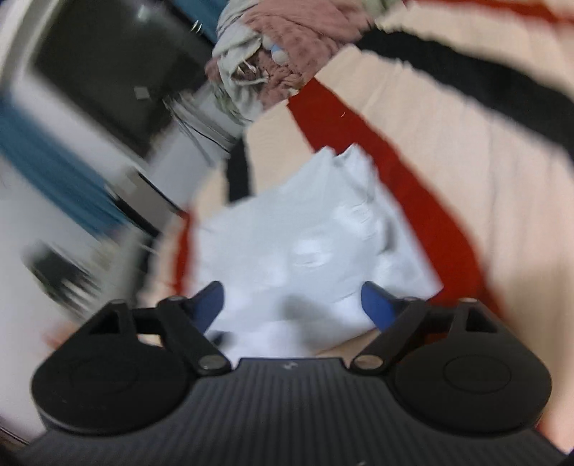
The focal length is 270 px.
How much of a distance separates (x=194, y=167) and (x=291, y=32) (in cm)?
119.7

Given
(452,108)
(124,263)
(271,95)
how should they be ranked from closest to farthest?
(452,108)
(271,95)
(124,263)

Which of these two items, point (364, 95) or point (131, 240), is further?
point (131, 240)

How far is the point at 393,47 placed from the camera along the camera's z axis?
0.38 m

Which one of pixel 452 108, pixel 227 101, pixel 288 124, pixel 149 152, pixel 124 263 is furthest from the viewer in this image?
pixel 149 152

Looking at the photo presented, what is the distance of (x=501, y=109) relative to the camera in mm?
193

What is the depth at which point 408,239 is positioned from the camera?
20.2 centimetres

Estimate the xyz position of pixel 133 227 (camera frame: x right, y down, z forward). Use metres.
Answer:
(-1.177, 0.040, 1.737)

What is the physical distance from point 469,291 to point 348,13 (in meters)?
1.13

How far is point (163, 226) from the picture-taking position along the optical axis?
1.21m

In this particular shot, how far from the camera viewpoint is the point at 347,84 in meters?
0.43

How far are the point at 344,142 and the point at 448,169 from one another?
0.530 feet

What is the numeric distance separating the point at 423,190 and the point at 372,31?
1.615 feet

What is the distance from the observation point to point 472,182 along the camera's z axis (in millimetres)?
191

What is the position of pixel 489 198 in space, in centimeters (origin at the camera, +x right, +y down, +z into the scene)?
(15.9, -2.0, 17.1)

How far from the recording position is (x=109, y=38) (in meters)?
1.18

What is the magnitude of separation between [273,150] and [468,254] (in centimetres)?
38.2

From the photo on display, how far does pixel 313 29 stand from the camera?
830 mm

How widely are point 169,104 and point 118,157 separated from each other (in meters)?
0.78

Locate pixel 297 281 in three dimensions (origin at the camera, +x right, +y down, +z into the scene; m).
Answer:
(0.006, 0.055, 0.244)

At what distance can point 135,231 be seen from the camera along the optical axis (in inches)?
68.22

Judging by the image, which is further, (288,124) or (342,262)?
(288,124)

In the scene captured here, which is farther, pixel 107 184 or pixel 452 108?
pixel 107 184
